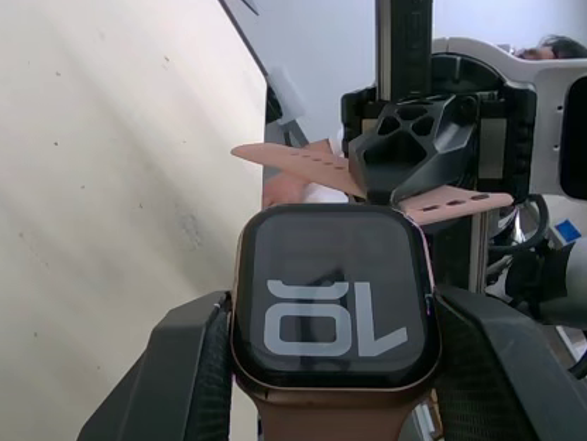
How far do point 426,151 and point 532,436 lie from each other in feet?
0.319

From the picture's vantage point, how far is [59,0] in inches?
10.66

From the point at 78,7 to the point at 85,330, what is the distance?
0.183 meters

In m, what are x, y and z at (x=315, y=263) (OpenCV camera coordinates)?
(0.004, 0.008, 0.098)

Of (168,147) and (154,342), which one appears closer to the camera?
(154,342)

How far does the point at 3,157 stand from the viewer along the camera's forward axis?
182 mm

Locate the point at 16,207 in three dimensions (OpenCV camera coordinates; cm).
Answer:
(-8.8, -0.4, 17.7)

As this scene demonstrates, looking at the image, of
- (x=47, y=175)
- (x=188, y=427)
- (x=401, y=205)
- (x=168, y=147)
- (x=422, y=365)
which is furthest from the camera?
(x=168, y=147)

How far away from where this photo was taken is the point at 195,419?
66 millimetres

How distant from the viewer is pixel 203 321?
0.272 feet

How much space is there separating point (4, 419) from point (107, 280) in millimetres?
71

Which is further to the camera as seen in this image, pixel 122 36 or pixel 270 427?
pixel 122 36

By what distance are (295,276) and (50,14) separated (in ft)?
0.721

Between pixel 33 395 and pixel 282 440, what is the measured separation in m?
0.091

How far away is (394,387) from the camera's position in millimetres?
84

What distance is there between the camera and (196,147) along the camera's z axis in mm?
350

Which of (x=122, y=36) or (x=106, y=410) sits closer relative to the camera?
(x=106, y=410)

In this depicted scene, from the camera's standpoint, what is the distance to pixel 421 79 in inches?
7.07

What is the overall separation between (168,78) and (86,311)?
8.46 inches

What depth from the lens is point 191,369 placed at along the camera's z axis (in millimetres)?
70

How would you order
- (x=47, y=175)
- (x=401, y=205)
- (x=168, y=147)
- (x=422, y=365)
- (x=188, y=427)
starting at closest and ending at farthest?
1. (x=188, y=427)
2. (x=422, y=365)
3. (x=401, y=205)
4. (x=47, y=175)
5. (x=168, y=147)

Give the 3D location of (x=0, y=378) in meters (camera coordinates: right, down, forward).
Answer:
(-0.076, 0.041, 0.141)

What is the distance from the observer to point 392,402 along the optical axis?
0.281 ft
